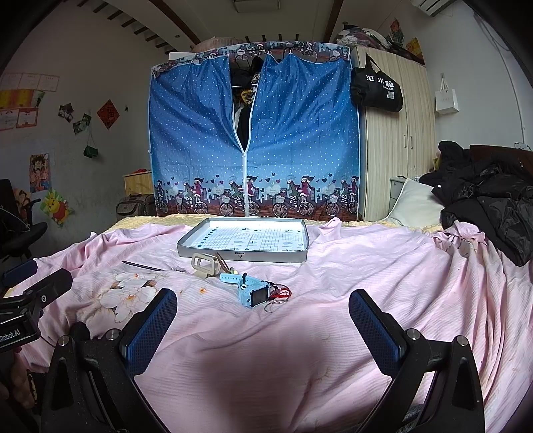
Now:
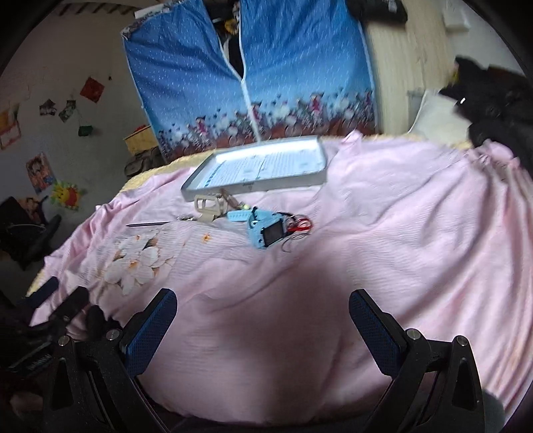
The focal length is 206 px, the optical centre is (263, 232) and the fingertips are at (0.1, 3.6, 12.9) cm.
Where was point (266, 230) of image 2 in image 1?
[254, 293]
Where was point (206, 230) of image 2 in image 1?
[203, 285]
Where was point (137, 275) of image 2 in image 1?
[132, 308]
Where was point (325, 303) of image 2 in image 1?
[298, 352]
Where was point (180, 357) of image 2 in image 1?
[168, 383]
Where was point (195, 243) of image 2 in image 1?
[192, 293]
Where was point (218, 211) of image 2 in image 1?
[211, 271]
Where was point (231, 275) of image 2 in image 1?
[222, 323]
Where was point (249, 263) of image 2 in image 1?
[238, 317]
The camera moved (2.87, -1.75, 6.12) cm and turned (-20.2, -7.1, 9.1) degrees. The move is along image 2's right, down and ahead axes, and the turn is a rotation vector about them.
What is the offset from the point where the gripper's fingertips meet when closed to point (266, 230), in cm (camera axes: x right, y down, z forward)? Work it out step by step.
In image 1: (254, 293)
Lens distortion: too large to triangulate
Depth ≈ 27.0 cm
Right of the camera = (x − centre x) × depth / focal length = (266 − 263) × 27.0 / 206 = 0.4 cm
Down from the camera = (y − centre y) × depth / focal length = (230 − 232) × 27.0 / 206 = -0.3 cm
Offset = (right, down, depth) − fingertips = (0.4, -0.3, 27.0) − (0.1, 3.6, 12.9) = (0.3, -3.9, 14.1) cm
Would the fingertips close on that exact spot? no
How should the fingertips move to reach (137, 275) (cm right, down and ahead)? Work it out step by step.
In image 1: (132, 308)
Lens distortion: noticeable, but triangulation still works here
Without the rotation = (132, 308) rotated by (20.2, 7.1, -9.1) degrees = (180, 245)
Parallax in x = 180 − 137 = 43 px
Pixels from centre = 180 − 263 = -83 px
Depth = (focal length × move right − pixels from centre × move ahead) / parallax = (206 × 2.87 − (-83) × 6.12) / 43 = (591.22 − (-507.96)) / 43 = 1099.18 / 43 = 25.6 cm
Right of the camera ≈ -18.5 cm
Down from the camera ≈ 6.4 cm
Offset = (right, down, depth) − fingertips = (-18.5, 6.4, 25.6) − (0.1, 3.6, 12.9) = (-18.6, 2.8, 12.7) cm
Would the fingertips close on that exact spot? no
